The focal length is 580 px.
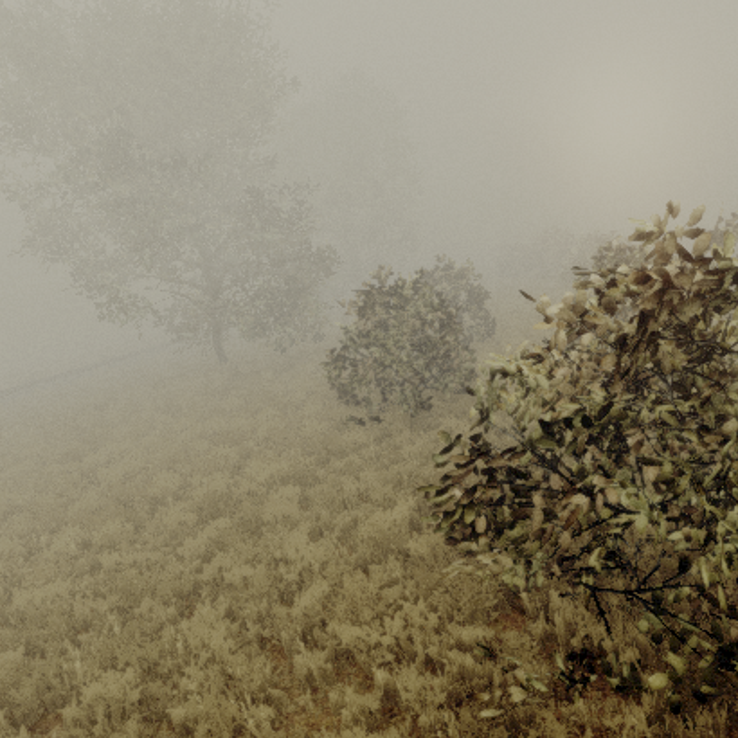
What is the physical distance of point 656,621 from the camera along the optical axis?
4210 mm

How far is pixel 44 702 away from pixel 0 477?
12009 millimetres

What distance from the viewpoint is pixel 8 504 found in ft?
47.1

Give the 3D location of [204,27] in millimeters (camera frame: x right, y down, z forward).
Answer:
(-6652, -14047, 24035)

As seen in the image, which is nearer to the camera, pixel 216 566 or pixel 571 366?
pixel 571 366

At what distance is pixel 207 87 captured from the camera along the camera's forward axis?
24.1 m

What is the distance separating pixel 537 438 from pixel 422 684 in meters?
2.46

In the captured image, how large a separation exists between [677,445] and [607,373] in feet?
2.90

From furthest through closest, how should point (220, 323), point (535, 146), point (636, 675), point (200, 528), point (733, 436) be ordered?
1. point (535, 146)
2. point (220, 323)
3. point (200, 528)
4. point (636, 675)
5. point (733, 436)

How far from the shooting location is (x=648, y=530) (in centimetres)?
661

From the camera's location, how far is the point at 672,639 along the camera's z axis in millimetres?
4062

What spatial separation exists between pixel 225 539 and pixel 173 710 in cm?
306

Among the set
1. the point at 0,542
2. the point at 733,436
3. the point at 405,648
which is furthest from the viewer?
the point at 0,542

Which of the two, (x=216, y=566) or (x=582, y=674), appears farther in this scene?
(x=216, y=566)

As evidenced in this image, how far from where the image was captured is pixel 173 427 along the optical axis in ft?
58.2

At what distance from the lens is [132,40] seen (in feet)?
75.3

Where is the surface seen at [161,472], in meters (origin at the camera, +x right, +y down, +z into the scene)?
(-4.64, 2.32, 13.81)

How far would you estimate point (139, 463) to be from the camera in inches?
574

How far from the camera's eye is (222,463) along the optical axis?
12.8 metres

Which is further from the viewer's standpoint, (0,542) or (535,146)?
(535,146)

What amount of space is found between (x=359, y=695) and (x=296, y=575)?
243 centimetres
